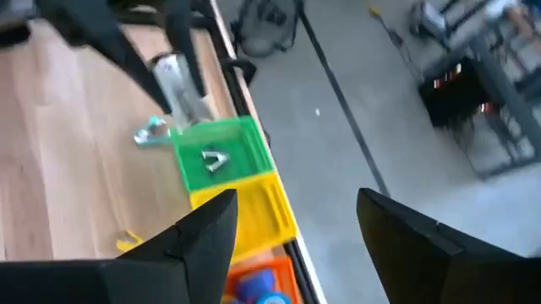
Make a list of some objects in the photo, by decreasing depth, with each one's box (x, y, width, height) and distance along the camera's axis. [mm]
black backpack: [231, 0, 72, 57], 1726 mm
green plastic bin: [172, 117, 101, 76], 538 mm
yellow plastic bin: [190, 171, 107, 92], 493 mm
small metal part: [202, 150, 28, 23], 490 mm
small metal part: [134, 116, 36, 30], 471 mm
orange plastic bin: [226, 257, 75, 47], 424 mm
blue round object: [236, 269, 40, 32], 385 mm

